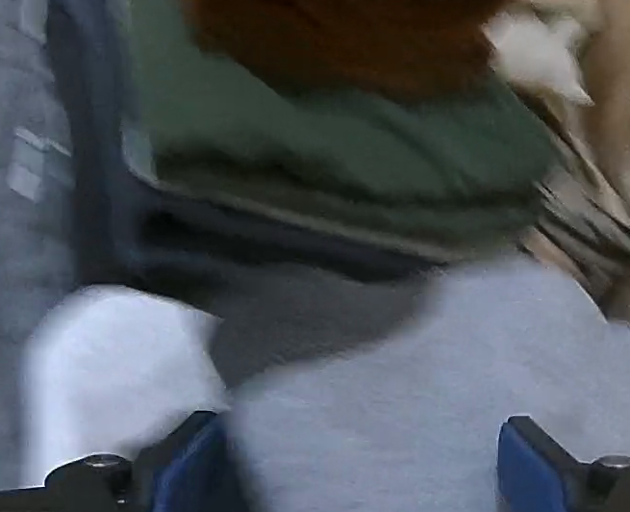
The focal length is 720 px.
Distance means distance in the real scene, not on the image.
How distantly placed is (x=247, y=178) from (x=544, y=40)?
110.6 cm

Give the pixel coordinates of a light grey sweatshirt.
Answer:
(398, 466)

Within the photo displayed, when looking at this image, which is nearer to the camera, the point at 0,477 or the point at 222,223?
the point at 0,477

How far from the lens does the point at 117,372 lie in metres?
0.302

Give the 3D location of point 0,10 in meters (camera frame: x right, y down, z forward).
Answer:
(-0.313, -0.240, 0.634)

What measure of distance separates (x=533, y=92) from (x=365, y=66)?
1025 millimetres

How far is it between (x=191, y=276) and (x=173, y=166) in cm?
5.5

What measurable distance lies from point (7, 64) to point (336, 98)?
1.098 feet

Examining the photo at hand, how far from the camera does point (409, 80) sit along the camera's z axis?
40.9 centimetres

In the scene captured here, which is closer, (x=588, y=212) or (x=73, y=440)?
(x=73, y=440)

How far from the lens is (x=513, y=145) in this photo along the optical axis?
42.9 cm

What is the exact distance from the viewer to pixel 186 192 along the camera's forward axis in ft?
1.116

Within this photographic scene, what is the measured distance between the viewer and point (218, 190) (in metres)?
0.345

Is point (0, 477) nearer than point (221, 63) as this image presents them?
Yes

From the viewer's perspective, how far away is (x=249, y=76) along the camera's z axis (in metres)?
0.366

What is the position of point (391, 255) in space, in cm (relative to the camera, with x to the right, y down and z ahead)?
(4.3, 0.0, 39.8)

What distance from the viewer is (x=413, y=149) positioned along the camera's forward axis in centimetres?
39.9

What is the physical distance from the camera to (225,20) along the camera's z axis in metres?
0.354
